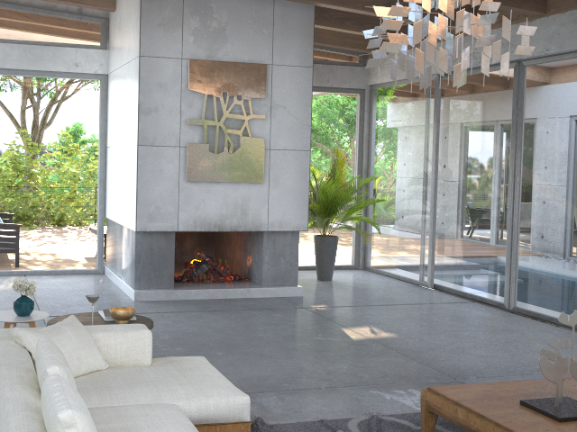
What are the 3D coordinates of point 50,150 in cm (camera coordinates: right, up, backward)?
(-312, 86, -1030)

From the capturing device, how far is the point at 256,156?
29.7 feet

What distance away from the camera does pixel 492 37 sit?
3.43 metres

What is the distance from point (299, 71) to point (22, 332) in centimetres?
562

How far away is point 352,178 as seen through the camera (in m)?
11.3

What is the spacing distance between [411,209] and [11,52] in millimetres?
5624

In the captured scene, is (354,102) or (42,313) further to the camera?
(354,102)

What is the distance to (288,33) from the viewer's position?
9.14 meters

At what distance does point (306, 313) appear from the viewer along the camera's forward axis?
8.38 metres

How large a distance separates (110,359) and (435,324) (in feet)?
13.6

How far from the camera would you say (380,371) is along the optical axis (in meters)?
6.18

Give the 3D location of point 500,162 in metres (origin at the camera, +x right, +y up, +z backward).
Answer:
(2.38, 0.61, -9.22)

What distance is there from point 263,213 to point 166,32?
7.58ft

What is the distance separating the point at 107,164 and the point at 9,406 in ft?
24.4

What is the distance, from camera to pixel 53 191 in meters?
10.4

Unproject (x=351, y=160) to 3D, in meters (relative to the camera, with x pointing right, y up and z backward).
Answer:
(0.92, 0.82, -11.94)

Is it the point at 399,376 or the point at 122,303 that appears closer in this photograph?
the point at 399,376

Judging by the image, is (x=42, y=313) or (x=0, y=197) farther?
(x=0, y=197)

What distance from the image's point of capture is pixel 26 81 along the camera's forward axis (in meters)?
10.1

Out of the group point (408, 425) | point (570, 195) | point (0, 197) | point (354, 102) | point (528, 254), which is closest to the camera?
point (408, 425)

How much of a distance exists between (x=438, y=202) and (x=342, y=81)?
98.5 inches

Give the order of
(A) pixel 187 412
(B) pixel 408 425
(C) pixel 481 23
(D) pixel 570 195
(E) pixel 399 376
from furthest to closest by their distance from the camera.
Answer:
(D) pixel 570 195
(E) pixel 399 376
(B) pixel 408 425
(A) pixel 187 412
(C) pixel 481 23

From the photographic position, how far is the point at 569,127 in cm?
821
